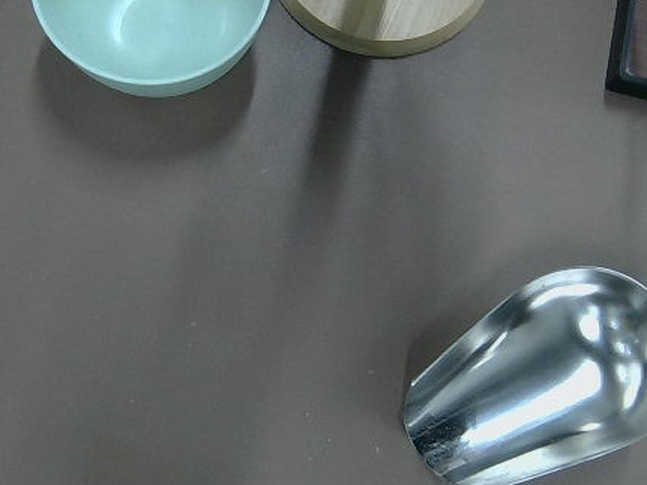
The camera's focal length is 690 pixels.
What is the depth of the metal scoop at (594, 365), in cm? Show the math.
Physical span ≈ 9.7 cm
Endpoints: (563, 271), (622, 447)
Span in the image = sqrt((622 - 563)^2 + (447 - 271)^2) = 186 px
Depth = focal length * physical span / span in the image = 690 * 9.7 / 186 = 36.0 cm
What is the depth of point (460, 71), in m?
0.44
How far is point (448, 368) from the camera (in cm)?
37.7
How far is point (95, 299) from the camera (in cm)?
40.2
